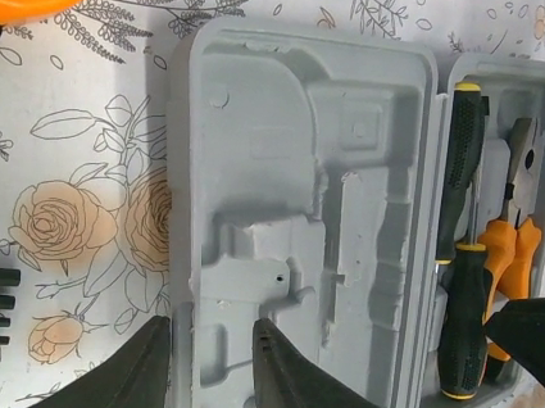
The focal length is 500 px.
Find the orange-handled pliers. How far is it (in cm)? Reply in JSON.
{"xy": [513, 238], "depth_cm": 27.3}
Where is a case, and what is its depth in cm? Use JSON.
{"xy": [308, 148], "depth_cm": 19.7}
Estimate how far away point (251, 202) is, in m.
0.188
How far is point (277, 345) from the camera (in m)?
0.118
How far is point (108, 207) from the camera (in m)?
0.167
